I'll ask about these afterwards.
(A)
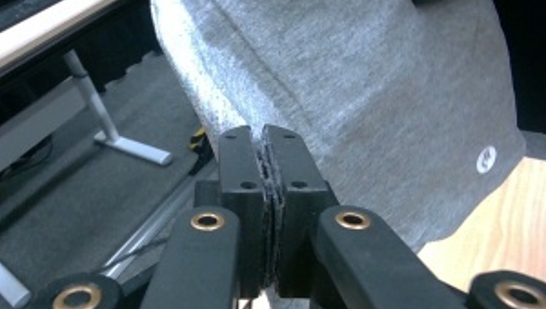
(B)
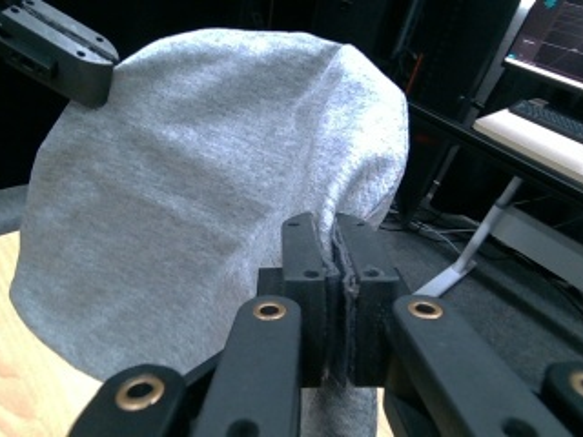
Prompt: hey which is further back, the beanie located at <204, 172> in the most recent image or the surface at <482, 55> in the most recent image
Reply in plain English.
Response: Looks like the surface at <482, 55> in the most recent image.

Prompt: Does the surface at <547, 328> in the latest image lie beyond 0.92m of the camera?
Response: yes

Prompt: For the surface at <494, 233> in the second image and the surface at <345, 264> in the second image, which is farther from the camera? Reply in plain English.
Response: The surface at <494, 233> in the second image, by depth.

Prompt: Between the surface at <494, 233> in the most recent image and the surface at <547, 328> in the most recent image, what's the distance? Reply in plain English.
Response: It's about 0.44m.

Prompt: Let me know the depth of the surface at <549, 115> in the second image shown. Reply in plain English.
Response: 1.22m, roughly.

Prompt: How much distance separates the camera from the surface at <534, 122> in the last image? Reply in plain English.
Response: It's about 1.17m away.

